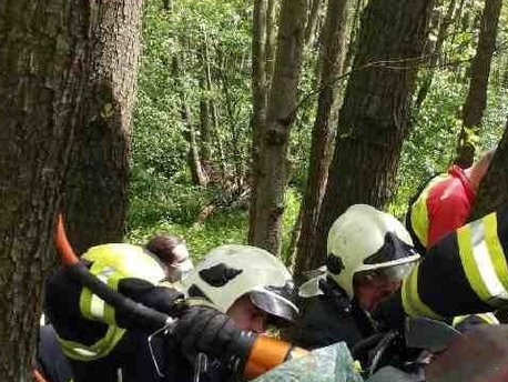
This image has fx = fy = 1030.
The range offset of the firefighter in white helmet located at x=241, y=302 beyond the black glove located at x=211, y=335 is 0.52 meters.
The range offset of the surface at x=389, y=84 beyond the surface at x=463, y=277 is 1.40 meters.
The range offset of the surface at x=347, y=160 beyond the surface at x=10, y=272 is 1.85 meters.
